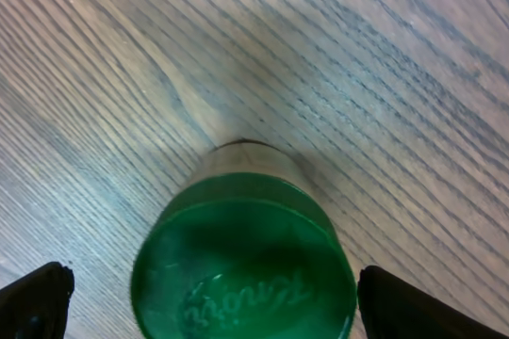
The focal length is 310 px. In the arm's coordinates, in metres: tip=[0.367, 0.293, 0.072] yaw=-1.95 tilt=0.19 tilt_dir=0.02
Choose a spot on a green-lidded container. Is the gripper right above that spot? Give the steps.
Green-lidded container: pixel (242, 259)
Where the gripper would land: (220, 280)
Error right in the picture: about 0.007 m
Error up in the picture: about 0.016 m
Picture right, in the arm's axes = (cos(yaw), sin(yaw)) = (cos(-1.95), sin(-1.95)) = (-0.370, -0.929)
Picture up, in the arm's axes = (-sin(yaw), cos(yaw)) = (0.929, -0.370)
Move = error right * picture right + error up * picture up = 0.007 * (-0.370, -0.929) + 0.016 * (0.929, -0.370) = (0.012, -0.012) m
Target = tip + move = (0.367, 0.293) + (0.012, -0.012) = (0.379, 0.281) m
Length of the move = sqrt(0.012^2 + (-0.012)^2) = 0.017 m
Lined up (within 0.02 m)? 0.017 < 0.02, so yes
